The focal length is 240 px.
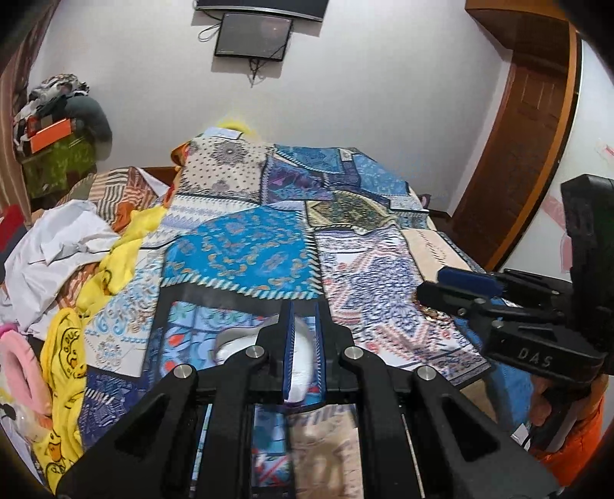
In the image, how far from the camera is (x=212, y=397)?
0.062 meters

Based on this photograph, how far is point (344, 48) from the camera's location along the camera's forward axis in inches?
41.67

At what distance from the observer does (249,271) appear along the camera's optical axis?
0.320m

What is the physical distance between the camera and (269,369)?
0.074 metres

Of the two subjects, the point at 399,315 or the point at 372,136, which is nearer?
the point at 399,315

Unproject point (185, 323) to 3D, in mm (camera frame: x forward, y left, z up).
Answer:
(229, 137, -85)

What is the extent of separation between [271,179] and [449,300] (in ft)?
1.978

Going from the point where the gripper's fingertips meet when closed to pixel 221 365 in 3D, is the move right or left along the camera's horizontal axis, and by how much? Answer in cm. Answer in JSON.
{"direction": "left", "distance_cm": 3.1}

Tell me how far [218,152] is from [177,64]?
1.028 m

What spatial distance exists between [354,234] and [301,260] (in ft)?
0.415

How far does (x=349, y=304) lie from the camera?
0.972 ft

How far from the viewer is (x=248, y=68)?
3.470 feet

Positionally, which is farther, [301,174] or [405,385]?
[301,174]

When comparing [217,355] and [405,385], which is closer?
[405,385]

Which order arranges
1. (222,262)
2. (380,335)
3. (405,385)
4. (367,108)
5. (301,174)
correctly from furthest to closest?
(367,108), (301,174), (222,262), (380,335), (405,385)

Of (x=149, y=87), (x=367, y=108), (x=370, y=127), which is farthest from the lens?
(x=370, y=127)

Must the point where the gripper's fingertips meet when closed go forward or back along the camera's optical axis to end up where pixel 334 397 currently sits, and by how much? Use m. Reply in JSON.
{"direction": "back", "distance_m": 0.065}

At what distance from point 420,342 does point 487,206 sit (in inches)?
79.49

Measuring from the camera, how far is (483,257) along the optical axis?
1576 millimetres

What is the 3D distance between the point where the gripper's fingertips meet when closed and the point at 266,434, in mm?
138

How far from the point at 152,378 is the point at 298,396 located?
0.150 m

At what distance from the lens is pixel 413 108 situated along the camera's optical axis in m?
1.394

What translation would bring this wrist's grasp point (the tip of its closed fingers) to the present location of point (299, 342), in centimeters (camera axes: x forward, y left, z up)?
(9.6, 0.8, -6.1)

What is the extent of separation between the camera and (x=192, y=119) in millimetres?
1179

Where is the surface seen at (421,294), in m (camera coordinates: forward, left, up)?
(0.151, -0.080, -0.033)

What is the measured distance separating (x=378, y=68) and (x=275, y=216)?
55.70 inches

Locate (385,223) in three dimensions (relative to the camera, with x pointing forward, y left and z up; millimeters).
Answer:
(542, -187, 58)
